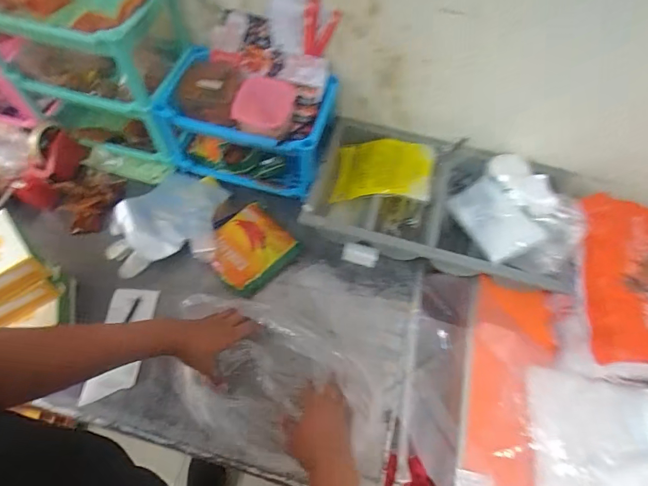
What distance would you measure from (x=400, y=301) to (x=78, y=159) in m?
0.730

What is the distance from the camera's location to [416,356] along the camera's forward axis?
0.701m

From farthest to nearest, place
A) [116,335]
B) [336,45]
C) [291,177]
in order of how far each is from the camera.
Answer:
[291,177]
[336,45]
[116,335]

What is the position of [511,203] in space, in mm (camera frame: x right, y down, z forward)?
(361, -77, 764)

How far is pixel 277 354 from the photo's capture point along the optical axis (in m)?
0.679

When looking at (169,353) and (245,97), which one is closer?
(169,353)

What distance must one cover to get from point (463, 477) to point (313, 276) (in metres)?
0.414

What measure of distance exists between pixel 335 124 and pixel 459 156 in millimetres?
268

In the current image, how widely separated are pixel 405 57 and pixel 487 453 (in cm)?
68.2

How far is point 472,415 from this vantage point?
2.171ft

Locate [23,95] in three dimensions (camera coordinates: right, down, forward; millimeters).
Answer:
(-605, -297, 796)

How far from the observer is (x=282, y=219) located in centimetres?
79.9

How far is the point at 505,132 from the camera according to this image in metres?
0.796

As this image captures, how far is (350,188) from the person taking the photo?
0.790 metres

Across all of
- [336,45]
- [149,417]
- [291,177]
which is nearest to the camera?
[149,417]

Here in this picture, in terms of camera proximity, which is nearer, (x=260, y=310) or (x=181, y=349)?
(x=181, y=349)

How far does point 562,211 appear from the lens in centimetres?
71.6

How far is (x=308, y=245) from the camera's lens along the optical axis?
806 mm

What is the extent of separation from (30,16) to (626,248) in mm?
1027

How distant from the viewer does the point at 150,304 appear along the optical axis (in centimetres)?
75.2

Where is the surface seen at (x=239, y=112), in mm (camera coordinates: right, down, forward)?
(-144, -223, 678)

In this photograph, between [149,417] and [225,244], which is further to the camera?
[225,244]

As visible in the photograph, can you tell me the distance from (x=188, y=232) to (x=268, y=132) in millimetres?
255
